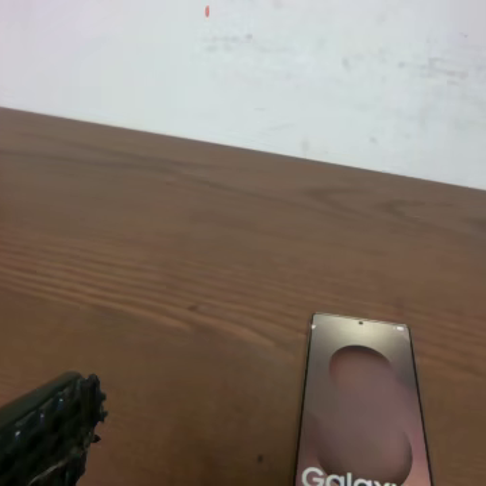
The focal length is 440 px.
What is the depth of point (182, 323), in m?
0.32
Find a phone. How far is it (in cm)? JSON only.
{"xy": [363, 444], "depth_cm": 25.1}
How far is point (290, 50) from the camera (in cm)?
53.2
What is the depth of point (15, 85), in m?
0.60
